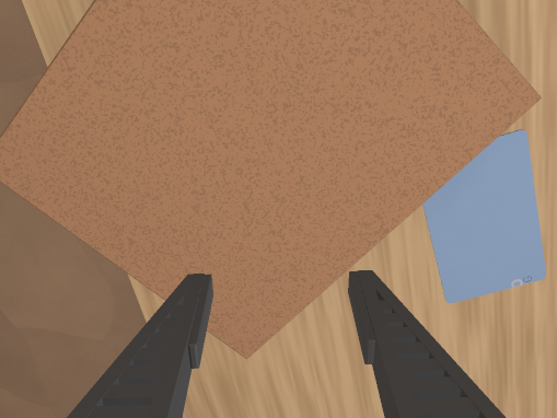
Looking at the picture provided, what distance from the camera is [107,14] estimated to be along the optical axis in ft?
0.561

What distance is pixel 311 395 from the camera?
0.978 ft

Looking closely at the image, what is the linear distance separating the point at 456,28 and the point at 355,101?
4.1 centimetres

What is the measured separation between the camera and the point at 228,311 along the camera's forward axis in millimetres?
217

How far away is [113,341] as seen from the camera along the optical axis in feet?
0.949

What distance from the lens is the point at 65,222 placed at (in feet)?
0.663

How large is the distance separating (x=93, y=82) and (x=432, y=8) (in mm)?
121

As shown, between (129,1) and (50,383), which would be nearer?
(129,1)

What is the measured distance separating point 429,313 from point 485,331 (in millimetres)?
35

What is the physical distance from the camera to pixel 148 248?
0.206 metres

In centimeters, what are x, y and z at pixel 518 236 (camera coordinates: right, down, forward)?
(12.4, 1.4, 25.2)

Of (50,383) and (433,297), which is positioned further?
(50,383)

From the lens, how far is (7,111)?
23.7 centimetres

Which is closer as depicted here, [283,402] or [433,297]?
[433,297]

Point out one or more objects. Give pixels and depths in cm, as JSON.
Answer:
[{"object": "card", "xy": [488, 222], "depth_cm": 24.9}, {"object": "box", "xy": [256, 123], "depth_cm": 18.4}]

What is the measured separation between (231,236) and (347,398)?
155 mm

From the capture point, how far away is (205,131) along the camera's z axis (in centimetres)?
18.6

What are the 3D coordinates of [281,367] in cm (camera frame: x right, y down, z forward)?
(0.2, 9.4, 29.0)
